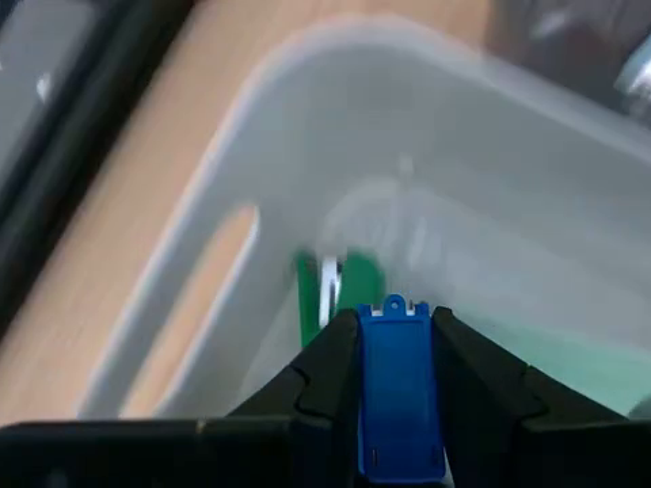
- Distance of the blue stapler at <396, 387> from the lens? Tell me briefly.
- The blue stapler at <396, 387> has a depth from the camera of 8.5 centimetres.
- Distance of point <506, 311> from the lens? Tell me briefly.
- Point <506, 311> has a depth from the camera of 14.1 centimetres.
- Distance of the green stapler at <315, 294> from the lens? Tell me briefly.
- The green stapler at <315, 294> has a depth from the camera of 13.6 centimetres.
